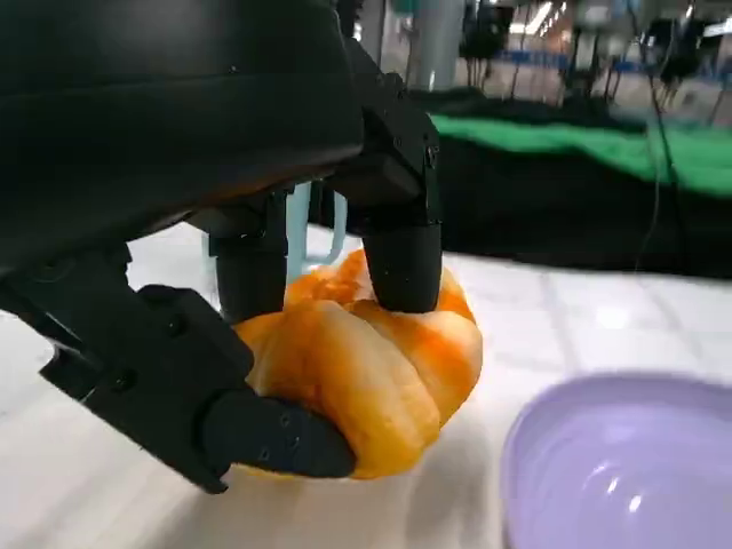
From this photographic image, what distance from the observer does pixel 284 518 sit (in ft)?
0.538

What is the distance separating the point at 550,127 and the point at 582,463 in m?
0.526

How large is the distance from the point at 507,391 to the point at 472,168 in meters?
0.383

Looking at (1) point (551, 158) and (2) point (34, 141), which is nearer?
(2) point (34, 141)

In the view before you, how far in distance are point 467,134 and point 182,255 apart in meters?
0.379

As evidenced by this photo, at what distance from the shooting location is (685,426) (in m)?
0.212

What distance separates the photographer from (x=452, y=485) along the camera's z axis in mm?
185

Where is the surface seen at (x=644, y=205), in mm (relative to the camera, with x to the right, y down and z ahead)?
(329, -86, 539)

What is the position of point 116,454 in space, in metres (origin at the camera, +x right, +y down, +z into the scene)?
(-0.105, 0.074, 0.184)

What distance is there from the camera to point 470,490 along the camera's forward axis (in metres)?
0.184

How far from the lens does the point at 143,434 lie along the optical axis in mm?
74

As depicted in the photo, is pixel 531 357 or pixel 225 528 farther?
pixel 531 357

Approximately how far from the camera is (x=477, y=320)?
0.322m

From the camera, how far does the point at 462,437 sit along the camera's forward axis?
8.36 inches

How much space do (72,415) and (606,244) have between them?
0.561 meters

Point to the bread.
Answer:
[366,371]

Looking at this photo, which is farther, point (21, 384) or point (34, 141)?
point (21, 384)

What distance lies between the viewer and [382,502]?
17.4 cm
